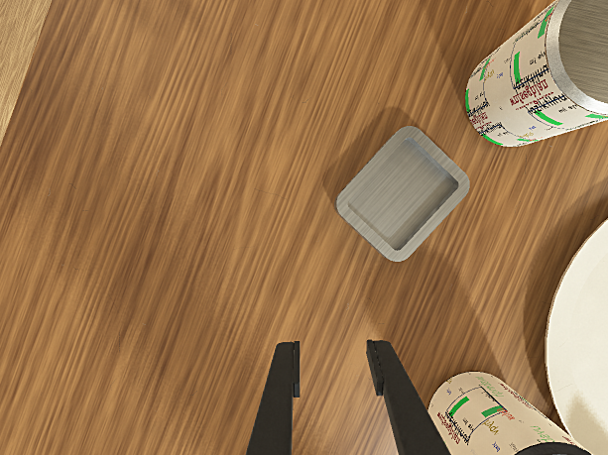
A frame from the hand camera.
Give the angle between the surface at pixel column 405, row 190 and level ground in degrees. 0 deg.
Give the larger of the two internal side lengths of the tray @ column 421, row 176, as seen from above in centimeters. 7 cm.
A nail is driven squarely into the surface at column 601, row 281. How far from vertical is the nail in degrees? 0 deg.
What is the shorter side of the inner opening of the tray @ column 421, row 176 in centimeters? 5 cm.
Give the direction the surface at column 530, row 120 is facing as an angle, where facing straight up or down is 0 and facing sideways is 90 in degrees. 90 deg.
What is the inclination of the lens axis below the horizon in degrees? 88 deg.
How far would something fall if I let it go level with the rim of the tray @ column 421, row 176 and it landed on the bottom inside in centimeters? 1 cm.
